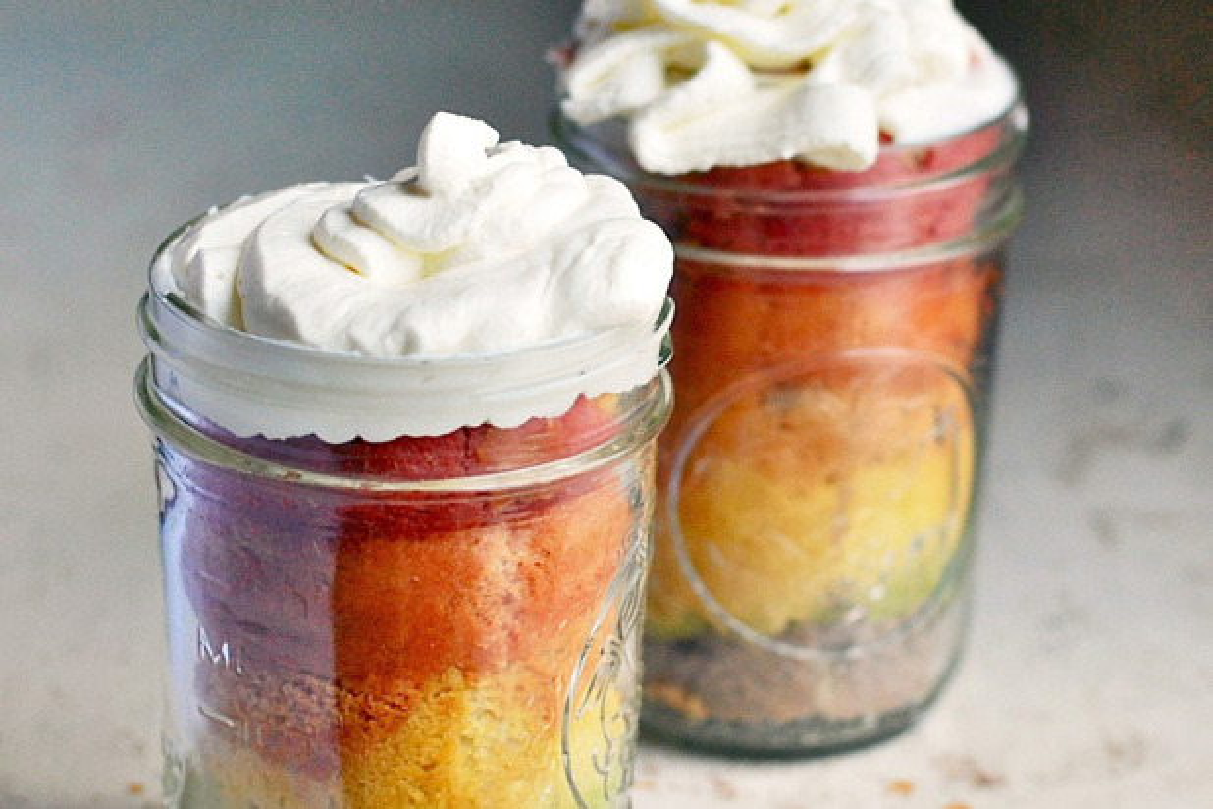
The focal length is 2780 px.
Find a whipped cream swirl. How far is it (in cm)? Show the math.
Position in the image: (411, 299)
Opposite edges: (144, 334), (670, 264)
Apparent size = √((670 - 144)² + (334 - 264)²) = 531 px
Actual size ≈ 7.2 cm
Depth = focal length · actual size / apparent size = 2780 · 7.2 / 531 = 37.7 cm
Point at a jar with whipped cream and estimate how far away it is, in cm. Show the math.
Position in the image: (407, 485)
Opposite edges: (371, 804), (448, 114)
Apparent size = √((448 - 371)² + (804 - 114)²) = 694 px
Actual size ≈ 9.5 cm
Depth = focal length · actual size / apparent size = 2780 · 9.5 / 694 = 38.1 cm
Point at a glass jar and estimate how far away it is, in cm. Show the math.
Position in the image: (821, 434)
Opposite edges: (780, 753), (886, 146)
Apparent size = √((886 - 780)² + (753 - 146)²) = 616 px
Actual size ≈ 10.7 cm
Depth = focal length · actual size / apparent size = 2780 · 10.7 / 616 = 48.3 cm
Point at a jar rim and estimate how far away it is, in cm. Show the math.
Position in the image: (377, 385)
Opposite edges: (154, 374), (644, 381)
Apparent size = √((644 - 154)² + (381 - 374)²) = 490 px
Actual size ≈ 6.5 cm
Depth = focal length · actual size / apparent size = 2780 · 6.5 / 490 = 36.9 cm
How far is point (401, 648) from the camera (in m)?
0.381
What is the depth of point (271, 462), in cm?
37.6
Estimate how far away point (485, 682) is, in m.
0.386
